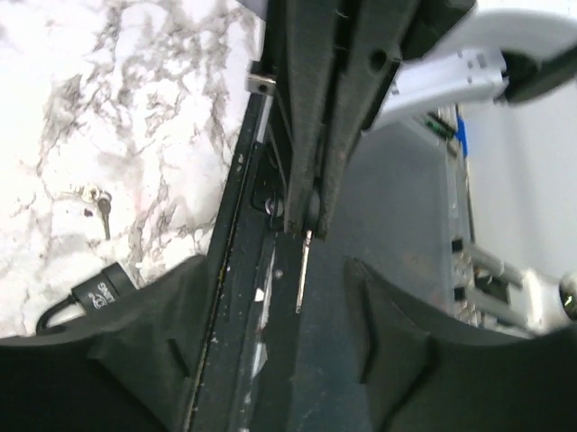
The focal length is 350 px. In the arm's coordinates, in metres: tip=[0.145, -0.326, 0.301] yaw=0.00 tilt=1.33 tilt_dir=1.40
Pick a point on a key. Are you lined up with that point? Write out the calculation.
Key: pixel (309, 233)
Spot straight below the gripper: (126, 327)
Offset right in the picture ≈ 0.016 m
Offset up in the picture ≈ 0.017 m
Picture right, in the arm's axes = (cos(yaw), sin(yaw)) = (cos(0.00), sin(0.00)) = (1.000, 0.000)
Picture up, in the arm's axes = (-sin(yaw), cos(yaw)) = (0.000, 1.000)
Move = offset right × picture right + offset up × picture up = 0.016 × (1.000, 0.000) + 0.017 × (0.000, 1.000) = (0.016, 0.017) m
New position = tip + move = (0.145, -0.326) + (0.016, 0.017) = (0.161, -0.309) m
Distance to move = √(0.016² + 0.017²) = 0.023 m
Lined up (within 0.02 m)? 0.023 ≥ 0.02, so no
